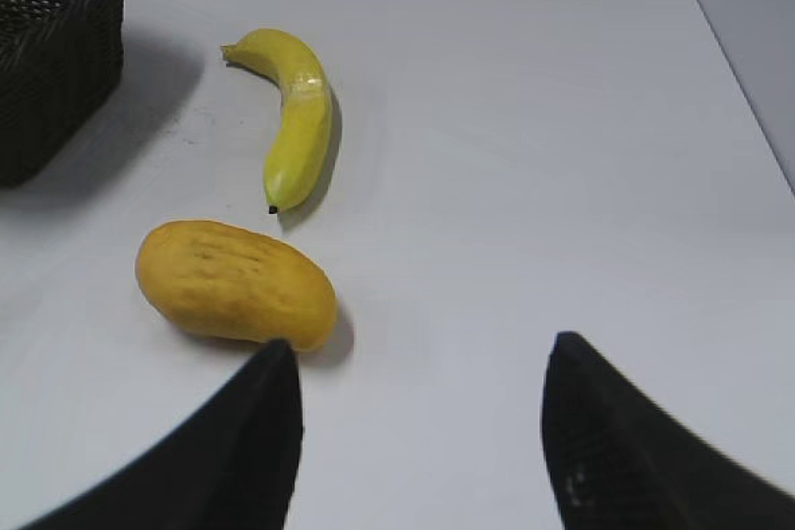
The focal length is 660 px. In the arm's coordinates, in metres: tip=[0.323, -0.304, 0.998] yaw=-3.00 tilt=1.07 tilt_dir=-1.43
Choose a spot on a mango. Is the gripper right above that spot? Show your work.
Mango: at (236, 285)
Spot straight below the gripper: below the picture
Error right in the picture ≈ -0.092 m
Error up in the picture ≈ 0.136 m
Picture right, in the arm's axes = (cos(yaw), sin(yaw)) = (cos(-3.00), sin(-3.00)) = (-0.990, -0.141)
Picture up, in the arm's axes = (-sin(yaw), cos(yaw)) = (0.141, -0.990)
Move = error right · picture right + error up · picture up = -0.092 · (-0.990, -0.141) + 0.136 · (0.141, -0.990) = (0.110, -0.122) m
Target = tip + move = (0.323, -0.304) + (0.110, -0.122) = (0.433, -0.426) m
Length of the move = √(0.110² + (-0.122)²) = 0.164 m
Lined up (within 0.02 m)? 0.164 ≥ 0.02, so no
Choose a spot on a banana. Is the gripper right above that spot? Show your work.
Banana: at (299, 116)
Spot straight below the gripper: below the picture
Error right in the picture ≈ -0.078 m
Error up in the picture ≈ 0.282 m
Picture right, in the arm's axes = (cos(yaw), sin(yaw)) = (cos(-3.00), sin(-3.00)) = (-0.990, -0.141)
Picture up, in the arm's axes = (-sin(yaw), cos(yaw)) = (0.141, -0.990)
Move = error right · picture right + error up · picture up = -0.078 · (-0.990, -0.141) + 0.282 · (0.141, -0.990) = (0.117, -0.268) m
Target = tip + move = (0.323, -0.304) + (0.117, -0.268) = (0.440, -0.572) m
Length of the move = √(0.117² + (-0.268)²) = 0.292 m
Lined up (within 0.02 m)? 0.292 ≥ 0.02, so no
